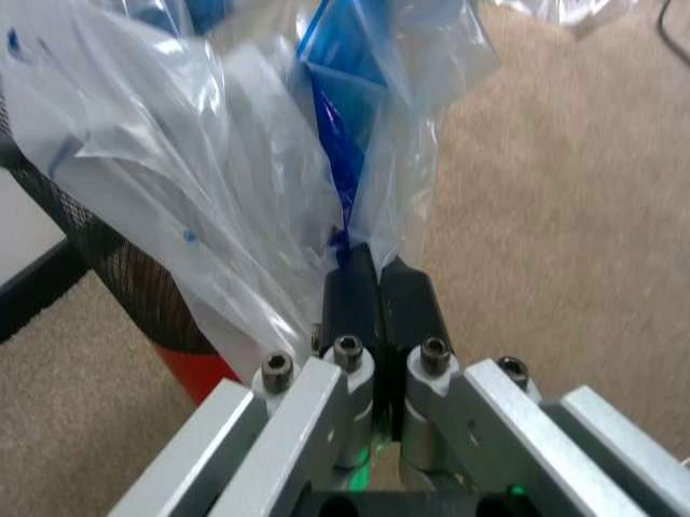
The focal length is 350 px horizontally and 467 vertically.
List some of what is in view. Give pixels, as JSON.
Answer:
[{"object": "bag", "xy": [206, 162]}]

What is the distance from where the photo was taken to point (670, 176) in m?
0.540

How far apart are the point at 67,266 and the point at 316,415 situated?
54.5 centimetres

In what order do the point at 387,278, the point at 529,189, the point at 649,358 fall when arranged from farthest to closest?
the point at 529,189
the point at 649,358
the point at 387,278

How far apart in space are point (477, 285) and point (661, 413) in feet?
0.670

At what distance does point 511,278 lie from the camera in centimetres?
45.7

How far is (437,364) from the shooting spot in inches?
3.47

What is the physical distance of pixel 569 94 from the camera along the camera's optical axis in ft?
2.193

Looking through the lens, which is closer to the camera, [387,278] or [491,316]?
[387,278]

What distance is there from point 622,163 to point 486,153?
20.8 cm

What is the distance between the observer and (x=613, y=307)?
42.7 cm

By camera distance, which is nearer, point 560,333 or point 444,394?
point 444,394

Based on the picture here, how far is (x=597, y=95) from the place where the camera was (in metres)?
0.662

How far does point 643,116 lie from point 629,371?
1.398 ft

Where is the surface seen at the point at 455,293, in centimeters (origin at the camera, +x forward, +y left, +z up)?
(45.2, -14.6, -3.1)

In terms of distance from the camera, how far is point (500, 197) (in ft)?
1.765

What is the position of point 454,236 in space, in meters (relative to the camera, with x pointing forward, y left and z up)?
(0.502, -0.161, 0.027)

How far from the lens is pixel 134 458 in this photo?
368 millimetres
